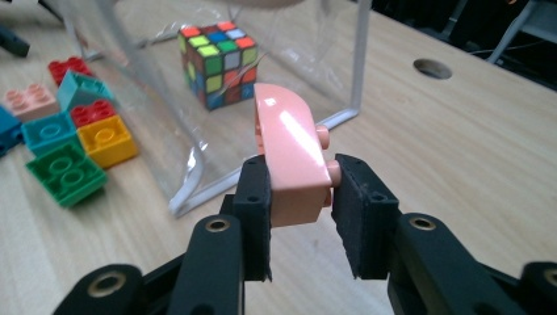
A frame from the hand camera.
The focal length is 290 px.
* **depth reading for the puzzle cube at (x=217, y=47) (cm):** 25
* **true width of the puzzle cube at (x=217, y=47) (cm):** 7
